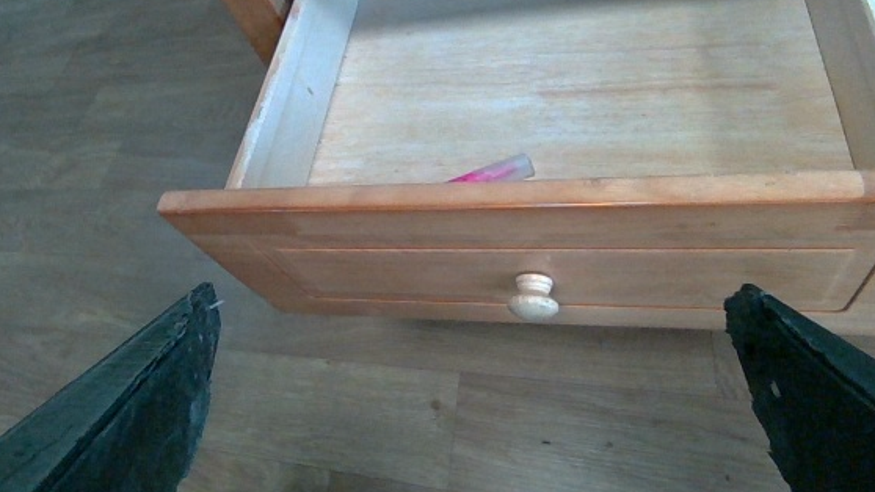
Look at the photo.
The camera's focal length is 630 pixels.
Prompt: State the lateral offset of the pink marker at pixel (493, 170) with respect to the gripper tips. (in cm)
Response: right: 4.2 centimetres

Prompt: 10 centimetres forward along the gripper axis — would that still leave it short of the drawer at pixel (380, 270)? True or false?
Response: true

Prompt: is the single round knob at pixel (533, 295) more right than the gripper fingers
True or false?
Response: true

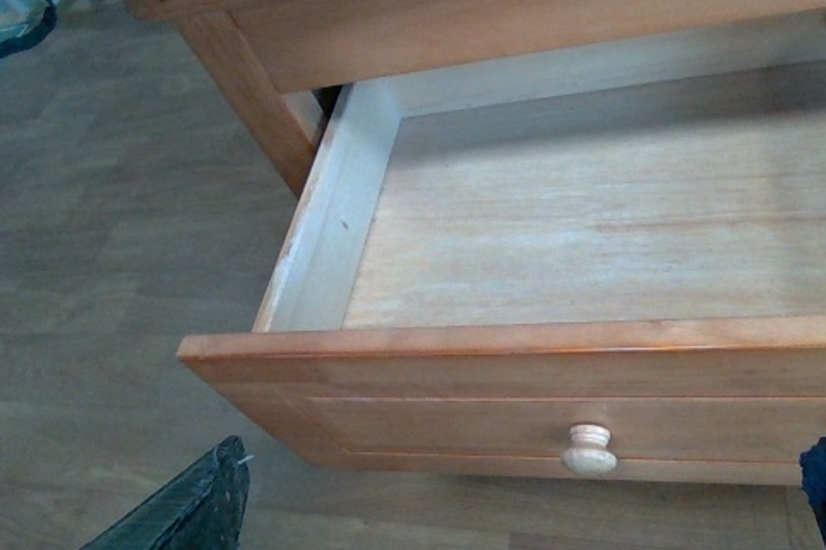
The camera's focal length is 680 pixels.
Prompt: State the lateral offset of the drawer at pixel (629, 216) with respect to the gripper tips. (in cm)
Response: right: 9.6 centimetres

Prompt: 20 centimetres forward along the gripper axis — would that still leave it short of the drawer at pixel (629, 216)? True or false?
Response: true

